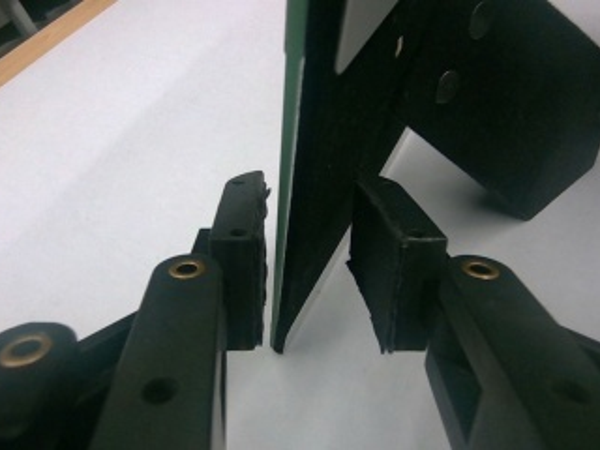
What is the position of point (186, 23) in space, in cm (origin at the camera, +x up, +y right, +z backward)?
(16.9, -9.5, -33.6)

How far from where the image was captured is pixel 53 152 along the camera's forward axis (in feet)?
0.826

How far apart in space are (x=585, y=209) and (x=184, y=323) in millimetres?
185

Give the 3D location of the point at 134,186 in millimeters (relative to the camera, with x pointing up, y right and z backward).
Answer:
(21, -93, -224)

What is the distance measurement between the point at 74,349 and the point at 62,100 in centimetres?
28.7

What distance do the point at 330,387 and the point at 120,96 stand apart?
0.794 ft

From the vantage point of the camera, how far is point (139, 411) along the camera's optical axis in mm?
49

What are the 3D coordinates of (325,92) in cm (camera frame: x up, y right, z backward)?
(2.6, 0.5, -8.2)

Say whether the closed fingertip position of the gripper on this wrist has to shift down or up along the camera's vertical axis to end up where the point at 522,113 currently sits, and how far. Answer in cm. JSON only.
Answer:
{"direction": "up", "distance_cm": 3.5}

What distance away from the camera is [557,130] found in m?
0.154

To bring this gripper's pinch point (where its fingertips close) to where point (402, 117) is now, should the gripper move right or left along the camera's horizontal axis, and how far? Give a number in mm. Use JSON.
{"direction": "right", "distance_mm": 32}

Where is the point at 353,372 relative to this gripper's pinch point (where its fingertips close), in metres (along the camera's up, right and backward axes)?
(-0.058, 0.019, -0.042)

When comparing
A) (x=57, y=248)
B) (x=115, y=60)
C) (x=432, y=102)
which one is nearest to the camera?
(x=432, y=102)

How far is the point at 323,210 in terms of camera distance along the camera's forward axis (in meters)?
0.105

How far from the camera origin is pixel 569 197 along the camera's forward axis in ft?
0.606

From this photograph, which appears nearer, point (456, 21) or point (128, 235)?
point (456, 21)

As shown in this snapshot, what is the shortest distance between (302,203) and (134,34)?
0.316m

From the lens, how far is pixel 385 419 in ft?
0.457

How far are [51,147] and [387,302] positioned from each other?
10.00 inches

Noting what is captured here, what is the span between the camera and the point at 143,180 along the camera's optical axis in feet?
0.740

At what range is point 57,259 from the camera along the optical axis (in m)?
0.198

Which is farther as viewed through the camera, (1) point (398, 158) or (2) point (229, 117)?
(2) point (229, 117)

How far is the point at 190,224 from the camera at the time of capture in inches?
7.95

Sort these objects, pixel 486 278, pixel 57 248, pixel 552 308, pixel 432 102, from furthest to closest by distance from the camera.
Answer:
1. pixel 57 248
2. pixel 552 308
3. pixel 432 102
4. pixel 486 278

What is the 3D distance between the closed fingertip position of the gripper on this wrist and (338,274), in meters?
0.074
